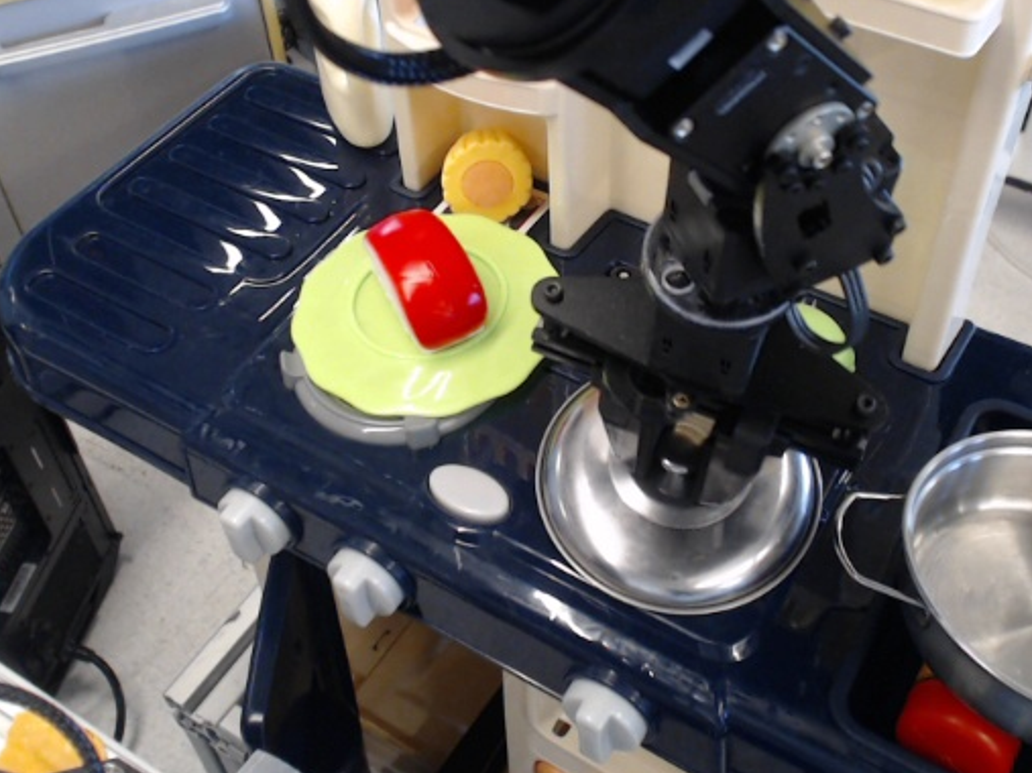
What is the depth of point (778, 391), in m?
0.33
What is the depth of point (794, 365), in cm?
33.7
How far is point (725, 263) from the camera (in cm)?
27.6
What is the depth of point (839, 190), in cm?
25.5
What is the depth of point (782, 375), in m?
0.34
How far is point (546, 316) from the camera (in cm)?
34.6
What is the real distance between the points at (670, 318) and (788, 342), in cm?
4.5
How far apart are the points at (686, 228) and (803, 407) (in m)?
0.07
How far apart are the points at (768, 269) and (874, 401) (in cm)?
8.0
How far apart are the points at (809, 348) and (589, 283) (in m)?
0.06
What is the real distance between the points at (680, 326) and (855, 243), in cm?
5.5
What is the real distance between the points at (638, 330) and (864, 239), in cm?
8.3
